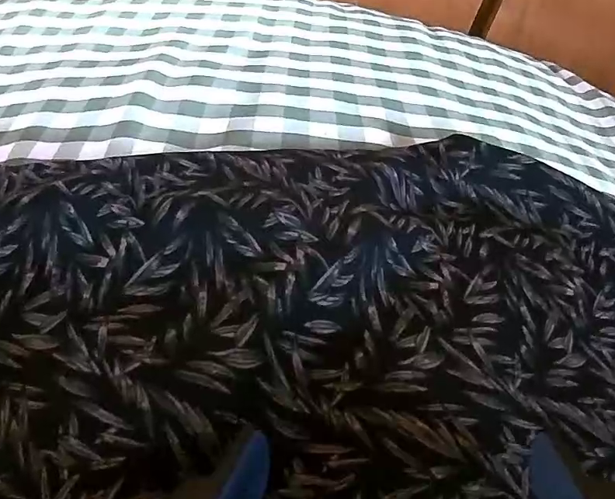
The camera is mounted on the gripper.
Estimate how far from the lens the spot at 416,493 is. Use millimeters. 114
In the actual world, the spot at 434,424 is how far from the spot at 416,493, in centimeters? 2.4
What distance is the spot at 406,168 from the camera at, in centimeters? 22.2
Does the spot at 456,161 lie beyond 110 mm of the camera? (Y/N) Y.
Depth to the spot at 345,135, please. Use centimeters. 26.1
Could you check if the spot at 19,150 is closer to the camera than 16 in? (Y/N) Y.
